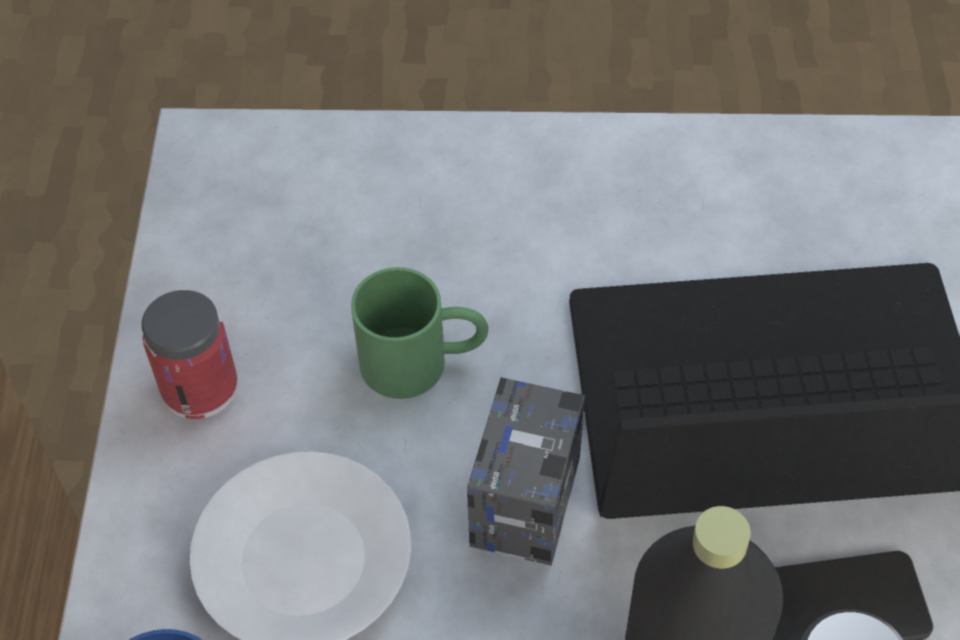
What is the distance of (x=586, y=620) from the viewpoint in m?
1.158

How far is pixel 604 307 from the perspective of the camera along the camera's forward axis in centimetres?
130.5

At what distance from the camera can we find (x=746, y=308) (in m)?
1.302

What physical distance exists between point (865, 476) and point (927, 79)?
175.7 cm

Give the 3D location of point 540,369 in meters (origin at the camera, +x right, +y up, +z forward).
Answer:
(0.050, -0.041, 1.285)

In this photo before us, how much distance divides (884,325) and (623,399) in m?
0.231

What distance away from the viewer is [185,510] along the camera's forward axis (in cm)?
121.5

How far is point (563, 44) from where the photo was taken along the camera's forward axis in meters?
2.813

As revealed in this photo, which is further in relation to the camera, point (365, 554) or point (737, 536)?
point (365, 554)

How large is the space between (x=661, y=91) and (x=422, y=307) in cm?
156.7

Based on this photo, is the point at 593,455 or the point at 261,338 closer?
the point at 593,455

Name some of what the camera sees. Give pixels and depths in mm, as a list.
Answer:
- plate (300, 549): 1190 mm
- laptop (767, 366): 1268 mm

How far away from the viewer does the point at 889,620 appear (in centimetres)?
114.5

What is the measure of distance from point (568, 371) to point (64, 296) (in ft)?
4.704

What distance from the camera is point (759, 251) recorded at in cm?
135.1

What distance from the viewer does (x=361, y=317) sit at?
1257mm

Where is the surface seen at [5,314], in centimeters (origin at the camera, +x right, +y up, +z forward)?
(-75.8, 0.9, 248.9)

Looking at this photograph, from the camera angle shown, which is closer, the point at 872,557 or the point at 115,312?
the point at 872,557
